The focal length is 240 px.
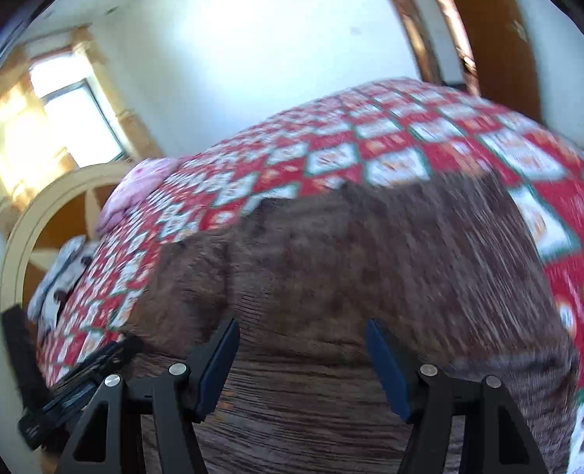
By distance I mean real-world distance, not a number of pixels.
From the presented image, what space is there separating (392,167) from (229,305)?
255mm

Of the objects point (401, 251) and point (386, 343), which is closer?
point (386, 343)

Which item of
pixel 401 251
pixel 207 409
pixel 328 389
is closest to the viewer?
pixel 207 409

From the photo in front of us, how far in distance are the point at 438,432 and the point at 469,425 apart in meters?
0.024

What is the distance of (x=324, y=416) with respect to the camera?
0.352ft

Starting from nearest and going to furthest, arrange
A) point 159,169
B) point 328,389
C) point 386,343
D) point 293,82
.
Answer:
point 386,343 → point 328,389 → point 159,169 → point 293,82

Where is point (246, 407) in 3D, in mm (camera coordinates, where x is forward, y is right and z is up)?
(128, -32, -113)

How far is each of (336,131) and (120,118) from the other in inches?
75.57

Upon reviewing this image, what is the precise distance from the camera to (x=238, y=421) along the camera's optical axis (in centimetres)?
12.2

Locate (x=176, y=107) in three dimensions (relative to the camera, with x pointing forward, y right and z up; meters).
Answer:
(1.990, -1.174, 1.339)

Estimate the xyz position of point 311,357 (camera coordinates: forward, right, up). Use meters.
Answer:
(0.140, 0.012, -0.077)

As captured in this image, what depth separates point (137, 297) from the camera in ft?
1.119

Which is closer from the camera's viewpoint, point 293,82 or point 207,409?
point 207,409

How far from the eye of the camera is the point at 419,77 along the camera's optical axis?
1.610 m

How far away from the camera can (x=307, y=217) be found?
0.264m

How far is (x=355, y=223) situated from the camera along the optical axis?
212 millimetres

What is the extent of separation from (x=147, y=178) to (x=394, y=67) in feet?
7.023

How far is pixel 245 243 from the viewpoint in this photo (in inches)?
10.94

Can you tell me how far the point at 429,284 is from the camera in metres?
0.137

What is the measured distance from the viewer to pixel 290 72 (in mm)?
1777

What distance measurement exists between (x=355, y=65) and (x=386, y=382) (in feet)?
7.538

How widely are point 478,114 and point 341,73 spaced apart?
1.865 m

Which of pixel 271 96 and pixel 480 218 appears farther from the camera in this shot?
pixel 271 96
